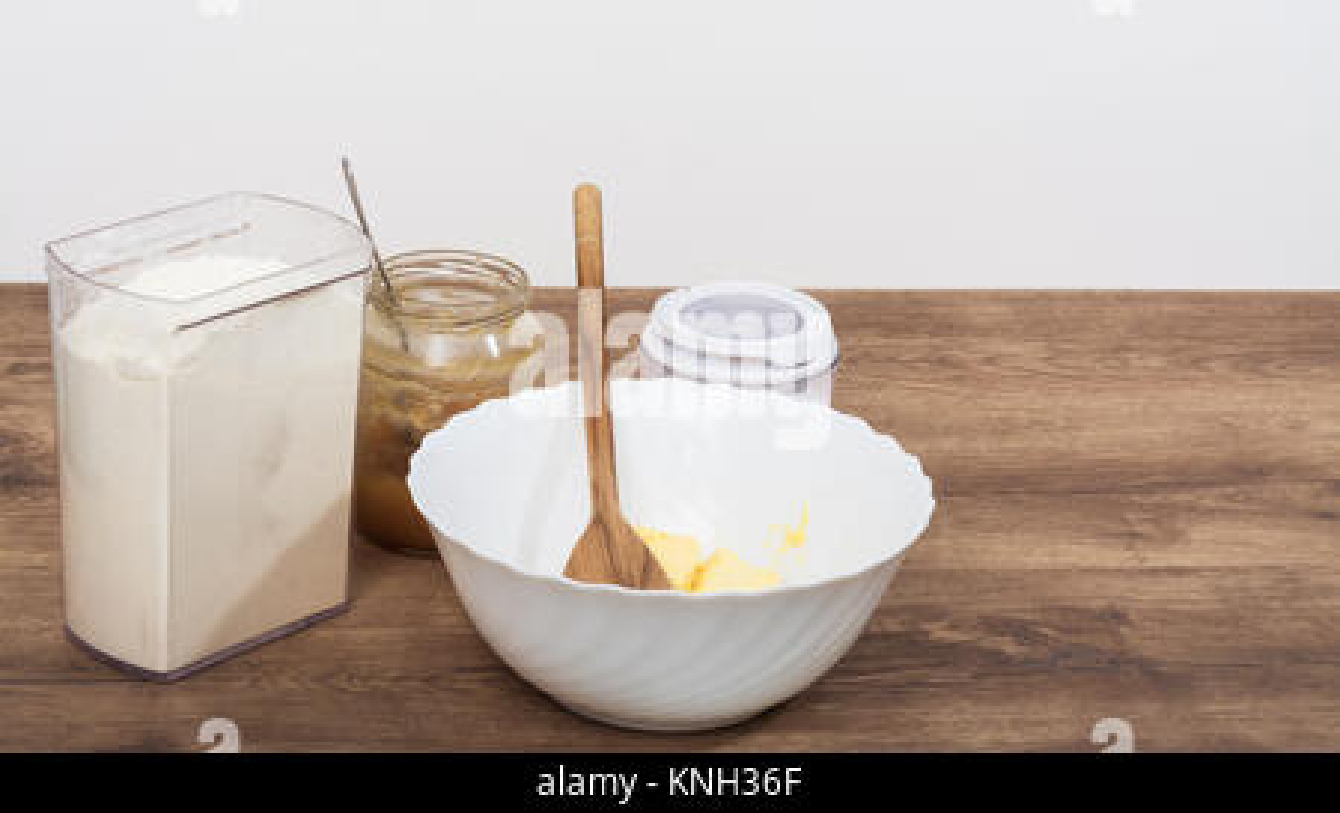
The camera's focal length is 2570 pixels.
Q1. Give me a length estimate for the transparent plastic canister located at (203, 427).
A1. It's 0.22 meters long.

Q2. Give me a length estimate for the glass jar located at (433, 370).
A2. It's 0.15 meters long.

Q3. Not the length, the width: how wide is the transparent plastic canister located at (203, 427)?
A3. Around 0.13 meters across.

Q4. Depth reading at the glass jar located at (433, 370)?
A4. I'd say 1.28 meters.

